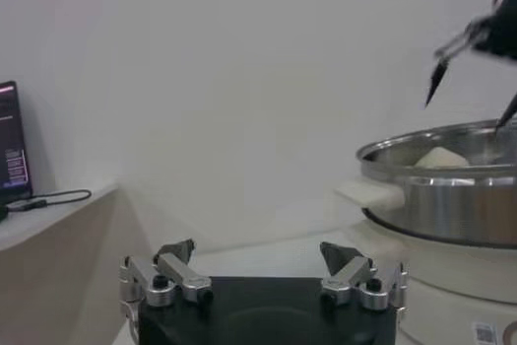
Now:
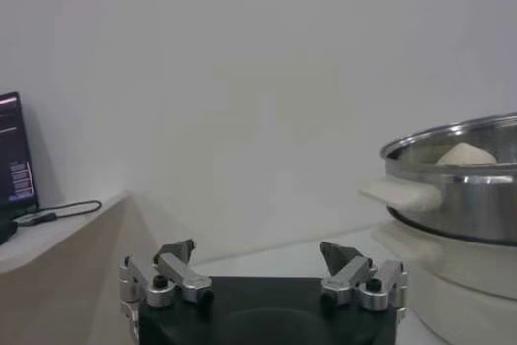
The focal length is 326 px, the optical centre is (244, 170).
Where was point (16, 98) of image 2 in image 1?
[13, 87]
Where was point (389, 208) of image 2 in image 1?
[363, 208]
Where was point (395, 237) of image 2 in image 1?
[364, 234]
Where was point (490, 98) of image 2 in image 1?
[476, 105]
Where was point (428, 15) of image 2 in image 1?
[419, 21]
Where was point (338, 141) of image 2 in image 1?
[326, 141]
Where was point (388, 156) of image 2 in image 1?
[364, 158]
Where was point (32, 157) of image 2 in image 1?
[28, 145]
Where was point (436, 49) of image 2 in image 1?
[425, 55]
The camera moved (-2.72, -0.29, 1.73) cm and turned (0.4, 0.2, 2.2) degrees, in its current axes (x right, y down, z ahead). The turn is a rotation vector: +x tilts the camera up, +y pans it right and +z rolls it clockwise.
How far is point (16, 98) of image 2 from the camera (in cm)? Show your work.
Match in image 1: (13, 87)
Lens distortion: small
Corrected for the turn = (13, 87) rotated by (-0.4, -0.2, -2.2) degrees = (9, 98)
Shift in x = 9 - 16 = -7 px, too small to triangulate
Estimated depth ≈ 68.0 cm
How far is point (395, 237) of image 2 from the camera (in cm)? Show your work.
Match in image 1: (364, 234)
Lens distortion: small
Corrected for the turn = (364, 234) rotated by (-0.4, -0.2, -2.2) degrees = (365, 232)
Shift in x = 365 - 395 = -30 px
Pixels from centre = 365 - 244 = 121 px
Depth = (focal length * move right - pixels from centre * move ahead) / shift = (326 * (-2.72) - 121 * 1.73) / (-30) = (-886.72 - 209.33) / (-30) = -1096.05 / (-30) = 36.5 cm
